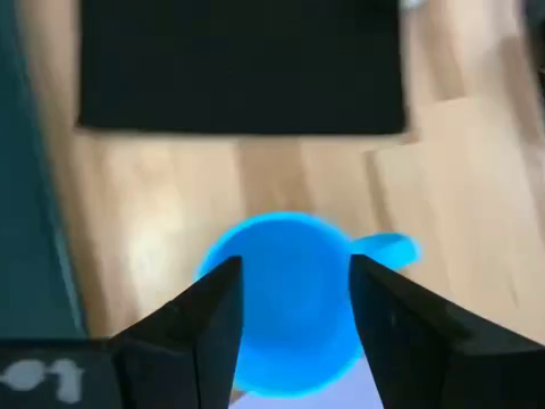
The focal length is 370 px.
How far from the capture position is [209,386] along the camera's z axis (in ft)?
0.214

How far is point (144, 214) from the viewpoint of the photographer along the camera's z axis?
0.251m

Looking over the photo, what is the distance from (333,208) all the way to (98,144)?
0.552 ft

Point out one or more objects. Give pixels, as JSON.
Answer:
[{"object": "blue cup", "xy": [287, 301]}]

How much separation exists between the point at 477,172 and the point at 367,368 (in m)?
0.158

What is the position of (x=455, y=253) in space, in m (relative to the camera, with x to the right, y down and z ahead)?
(0.129, 0.035, 0.260)

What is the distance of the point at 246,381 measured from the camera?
0.161 meters

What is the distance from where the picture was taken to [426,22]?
0.862 feet

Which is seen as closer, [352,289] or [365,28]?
[352,289]

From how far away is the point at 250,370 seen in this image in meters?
0.166

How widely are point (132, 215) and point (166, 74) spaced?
0.324 feet

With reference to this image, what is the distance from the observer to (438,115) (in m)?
0.262

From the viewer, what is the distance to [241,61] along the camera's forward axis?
251 millimetres

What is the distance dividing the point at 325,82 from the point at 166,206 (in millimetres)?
138

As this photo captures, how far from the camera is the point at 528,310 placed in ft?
0.856

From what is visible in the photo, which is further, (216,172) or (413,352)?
(216,172)

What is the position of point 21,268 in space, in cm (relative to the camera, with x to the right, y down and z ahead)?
(-17.1, 4.3, 24.4)

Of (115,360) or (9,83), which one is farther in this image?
(9,83)
